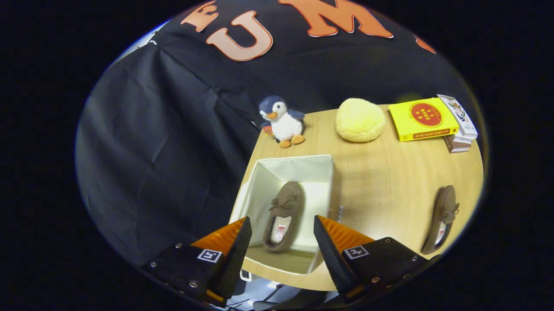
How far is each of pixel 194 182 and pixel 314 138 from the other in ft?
2.28

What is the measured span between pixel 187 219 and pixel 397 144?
1067mm

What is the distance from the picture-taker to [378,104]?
0.48 metres

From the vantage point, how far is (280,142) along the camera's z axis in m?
0.55

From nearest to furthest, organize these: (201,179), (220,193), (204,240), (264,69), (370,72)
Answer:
(204,240), (370,72), (264,69), (201,179), (220,193)

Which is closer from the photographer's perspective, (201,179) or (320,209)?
(320,209)

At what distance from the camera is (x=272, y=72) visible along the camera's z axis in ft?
1.78

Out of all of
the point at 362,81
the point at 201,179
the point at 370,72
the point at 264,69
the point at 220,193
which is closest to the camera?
the point at 370,72

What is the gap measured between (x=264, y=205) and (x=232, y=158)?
0.66 metres

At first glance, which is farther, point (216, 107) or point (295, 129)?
point (216, 107)

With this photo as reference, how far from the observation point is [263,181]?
350 mm

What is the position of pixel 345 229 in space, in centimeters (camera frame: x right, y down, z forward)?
(5.8, 7.1, 10.6)

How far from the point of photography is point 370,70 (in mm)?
352

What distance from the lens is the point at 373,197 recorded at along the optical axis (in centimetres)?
31.4

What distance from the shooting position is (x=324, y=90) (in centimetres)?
55.0

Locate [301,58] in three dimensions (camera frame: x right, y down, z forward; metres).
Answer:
(0.082, -0.479, 0.425)

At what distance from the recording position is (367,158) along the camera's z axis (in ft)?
1.26

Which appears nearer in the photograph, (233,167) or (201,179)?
(201,179)

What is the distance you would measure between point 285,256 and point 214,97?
3.119 ft

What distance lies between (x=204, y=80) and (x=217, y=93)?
0.14 meters

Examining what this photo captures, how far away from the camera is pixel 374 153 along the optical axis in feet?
1.24

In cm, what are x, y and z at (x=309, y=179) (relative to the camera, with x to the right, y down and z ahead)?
(8.1, 6.1, 39.6)

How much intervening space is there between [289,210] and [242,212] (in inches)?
5.06
